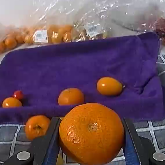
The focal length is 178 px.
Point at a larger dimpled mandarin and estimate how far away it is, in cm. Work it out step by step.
Position in the image: (91, 133)
Edge pixels: (59, 134), (124, 134)
Apparent size = 124 − 59 = 65 px
True size ≈ 3.7 cm
Distance from the camera = focal length × true size ÷ apparent size = 178 × 3.7 ÷ 65 = 10.1 cm
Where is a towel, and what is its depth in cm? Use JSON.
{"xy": [76, 62], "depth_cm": 40.0}
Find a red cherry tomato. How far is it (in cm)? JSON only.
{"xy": [18, 94], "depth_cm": 30.9}
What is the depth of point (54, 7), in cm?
48.5
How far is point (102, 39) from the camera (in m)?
0.407
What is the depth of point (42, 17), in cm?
49.8
